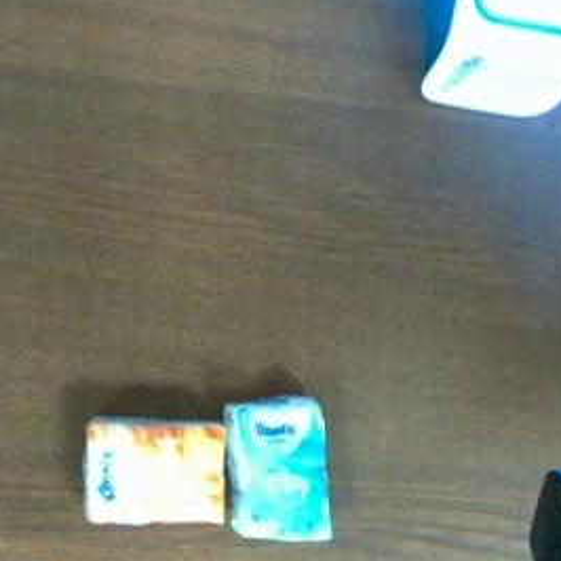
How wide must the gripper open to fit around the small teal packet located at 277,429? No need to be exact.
About 5 centimetres.
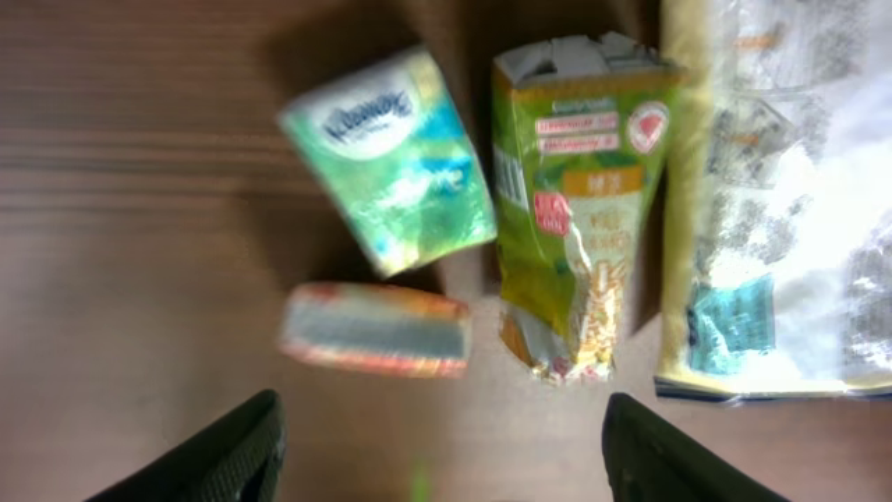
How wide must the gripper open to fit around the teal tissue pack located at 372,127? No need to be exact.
About 6 centimetres.
